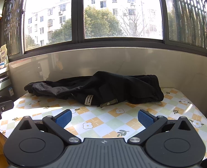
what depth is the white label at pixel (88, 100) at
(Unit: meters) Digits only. 0.517
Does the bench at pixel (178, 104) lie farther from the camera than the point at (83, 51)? no
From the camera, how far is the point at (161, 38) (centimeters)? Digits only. 70.7
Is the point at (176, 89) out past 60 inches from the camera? no
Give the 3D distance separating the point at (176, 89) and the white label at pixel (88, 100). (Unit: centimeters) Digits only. 62.5
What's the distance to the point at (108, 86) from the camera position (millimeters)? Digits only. 516
